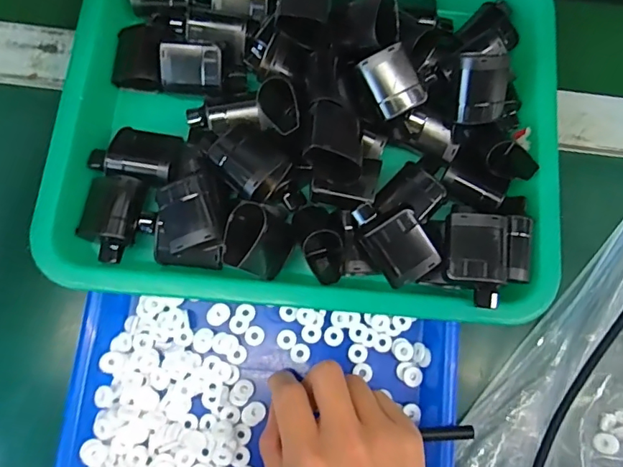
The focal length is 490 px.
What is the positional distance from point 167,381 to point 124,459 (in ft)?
0.174

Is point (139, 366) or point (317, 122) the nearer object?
point (317, 122)

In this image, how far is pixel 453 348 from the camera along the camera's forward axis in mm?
325

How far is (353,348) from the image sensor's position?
1.140 feet

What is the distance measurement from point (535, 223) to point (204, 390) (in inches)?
9.71

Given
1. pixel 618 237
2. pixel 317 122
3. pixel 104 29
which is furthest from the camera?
pixel 104 29

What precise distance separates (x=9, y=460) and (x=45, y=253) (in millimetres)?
150

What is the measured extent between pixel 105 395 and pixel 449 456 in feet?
0.747

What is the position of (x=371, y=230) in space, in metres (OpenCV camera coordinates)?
(0.037, -0.002, 0.294)

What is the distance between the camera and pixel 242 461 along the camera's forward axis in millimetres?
333

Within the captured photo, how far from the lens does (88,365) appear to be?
33.2 cm

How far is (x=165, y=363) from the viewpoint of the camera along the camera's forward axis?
1.122 ft

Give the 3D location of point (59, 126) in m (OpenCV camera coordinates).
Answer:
(-0.162, -0.069, 0.330)

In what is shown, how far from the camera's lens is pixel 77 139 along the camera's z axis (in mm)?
331

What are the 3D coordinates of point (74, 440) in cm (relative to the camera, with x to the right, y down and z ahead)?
(-14.9, 13.1, 32.1)

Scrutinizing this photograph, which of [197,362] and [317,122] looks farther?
[197,362]

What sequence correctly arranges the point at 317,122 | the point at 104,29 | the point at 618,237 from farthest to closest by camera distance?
the point at 104,29 → the point at 618,237 → the point at 317,122

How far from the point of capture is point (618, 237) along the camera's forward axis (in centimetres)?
32.0

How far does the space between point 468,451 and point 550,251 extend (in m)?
0.146

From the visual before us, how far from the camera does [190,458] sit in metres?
0.331

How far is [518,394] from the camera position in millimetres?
334

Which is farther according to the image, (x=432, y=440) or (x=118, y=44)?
(x=118, y=44)

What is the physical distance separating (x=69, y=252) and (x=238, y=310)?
11.3 cm
